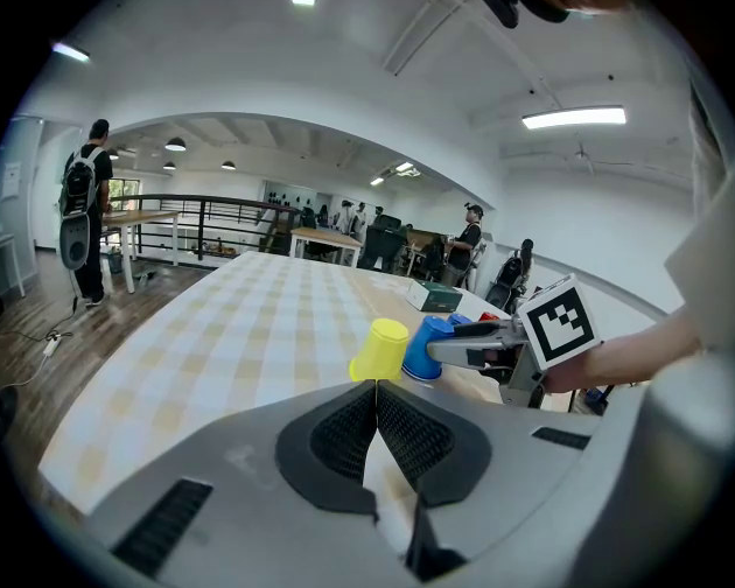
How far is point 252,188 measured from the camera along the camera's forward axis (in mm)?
4346

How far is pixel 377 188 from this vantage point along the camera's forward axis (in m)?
5.217

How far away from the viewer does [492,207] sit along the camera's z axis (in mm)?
2608

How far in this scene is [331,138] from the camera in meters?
3.787

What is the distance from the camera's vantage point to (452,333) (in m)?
0.222

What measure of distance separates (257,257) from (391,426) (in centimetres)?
67.6

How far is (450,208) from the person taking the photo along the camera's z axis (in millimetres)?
3990

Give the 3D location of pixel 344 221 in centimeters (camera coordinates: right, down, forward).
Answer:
(-49.7, -158.8, 366.2)

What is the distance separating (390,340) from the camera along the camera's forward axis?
7.33 inches

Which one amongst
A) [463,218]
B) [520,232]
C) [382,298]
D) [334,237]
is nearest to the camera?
[382,298]

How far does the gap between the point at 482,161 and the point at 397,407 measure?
3.674m

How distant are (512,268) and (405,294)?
2.184m

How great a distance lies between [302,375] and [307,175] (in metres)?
6.044

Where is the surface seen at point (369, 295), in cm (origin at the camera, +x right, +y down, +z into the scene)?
(0.5, 0.5, 50.9)

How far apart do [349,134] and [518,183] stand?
3.023 meters

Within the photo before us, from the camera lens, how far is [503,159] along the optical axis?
7.334 ft

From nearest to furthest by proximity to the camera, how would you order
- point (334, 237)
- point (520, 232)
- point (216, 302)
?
point (216, 302) → point (334, 237) → point (520, 232)

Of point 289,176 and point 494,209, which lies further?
point 289,176

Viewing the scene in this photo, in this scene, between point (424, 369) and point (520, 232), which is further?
point (520, 232)

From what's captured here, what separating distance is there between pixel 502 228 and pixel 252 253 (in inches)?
147.45

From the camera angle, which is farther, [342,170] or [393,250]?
[342,170]

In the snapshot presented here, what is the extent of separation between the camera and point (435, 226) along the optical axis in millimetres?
4464

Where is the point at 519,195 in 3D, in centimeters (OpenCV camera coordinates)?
(270.8, -178.3, 231.3)
